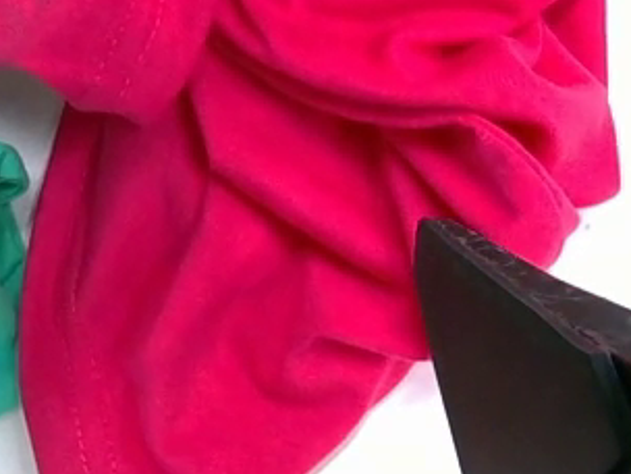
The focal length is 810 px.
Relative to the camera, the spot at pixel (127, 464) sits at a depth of 19.5 centimetres.
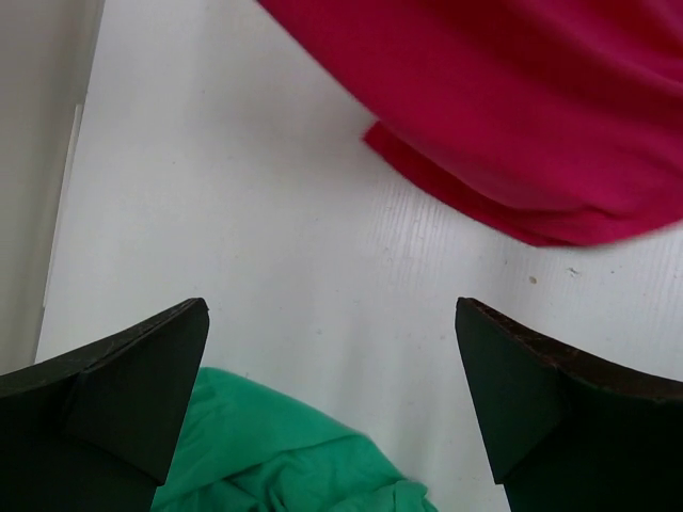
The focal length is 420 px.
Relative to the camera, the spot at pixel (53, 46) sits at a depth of 46.0 centimetres.
